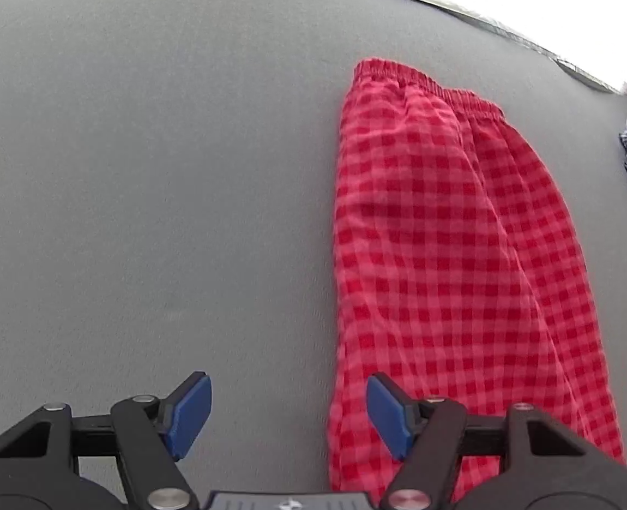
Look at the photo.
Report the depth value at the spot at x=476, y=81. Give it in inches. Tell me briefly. The depth of the spot at x=476, y=81 is 15.5 inches.
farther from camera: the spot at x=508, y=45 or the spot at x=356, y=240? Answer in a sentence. Between the spot at x=356, y=240 and the spot at x=508, y=45, the one that lies farther from the camera is the spot at x=508, y=45.
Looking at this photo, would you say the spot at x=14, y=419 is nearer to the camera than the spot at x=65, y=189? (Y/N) Y
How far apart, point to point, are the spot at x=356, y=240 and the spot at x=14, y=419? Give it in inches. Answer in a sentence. The segment joining the spot at x=356, y=240 and the spot at x=14, y=419 has a length of 8.0 inches.
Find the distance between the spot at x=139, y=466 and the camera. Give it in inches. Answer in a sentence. The distance from the camera to the spot at x=139, y=466 comes out to 2.5 inches.
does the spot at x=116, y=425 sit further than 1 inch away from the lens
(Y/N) Y
